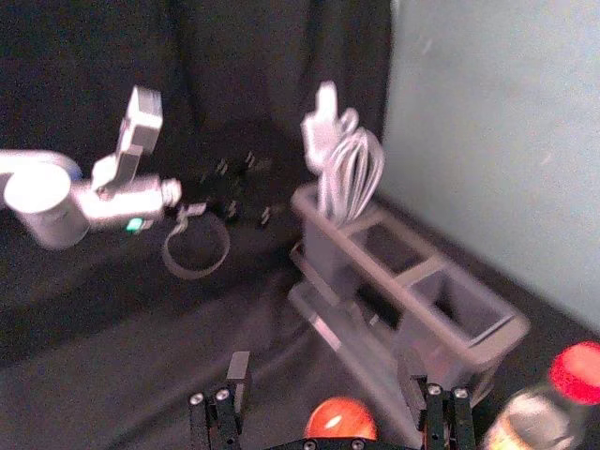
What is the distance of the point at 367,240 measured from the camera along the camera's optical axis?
345mm

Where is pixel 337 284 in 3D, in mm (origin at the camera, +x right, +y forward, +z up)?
(42, 408, -65)

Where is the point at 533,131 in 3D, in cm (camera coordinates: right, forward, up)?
(45.3, 70.7, 18.2)

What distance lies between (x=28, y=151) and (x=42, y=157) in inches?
16.90

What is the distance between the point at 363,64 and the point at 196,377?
2.618 ft

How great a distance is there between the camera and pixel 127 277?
0.50 meters

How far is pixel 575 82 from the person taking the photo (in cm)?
62.5

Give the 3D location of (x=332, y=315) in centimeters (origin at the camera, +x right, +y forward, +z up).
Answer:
(4.0, 45.1, -10.9)

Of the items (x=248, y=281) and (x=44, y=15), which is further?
(x=44, y=15)

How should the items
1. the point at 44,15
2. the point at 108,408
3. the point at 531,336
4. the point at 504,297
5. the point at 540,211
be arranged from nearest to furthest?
1. the point at 108,408
2. the point at 531,336
3. the point at 504,297
4. the point at 44,15
5. the point at 540,211

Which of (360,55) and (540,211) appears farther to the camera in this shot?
(360,55)

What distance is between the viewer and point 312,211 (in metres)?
0.36

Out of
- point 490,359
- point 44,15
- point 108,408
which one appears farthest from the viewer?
point 44,15

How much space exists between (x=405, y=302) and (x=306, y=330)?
0.19 metres

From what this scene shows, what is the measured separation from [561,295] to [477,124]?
411mm

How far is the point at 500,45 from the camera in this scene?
0.70 meters

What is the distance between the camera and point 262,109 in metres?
0.93

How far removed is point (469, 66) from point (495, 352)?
2.290ft

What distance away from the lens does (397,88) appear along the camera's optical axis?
931 mm

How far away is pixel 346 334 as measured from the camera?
1.414ft

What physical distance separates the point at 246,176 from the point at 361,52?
0.55 m

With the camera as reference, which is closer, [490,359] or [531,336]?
[490,359]

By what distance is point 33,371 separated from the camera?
39.0 centimetres
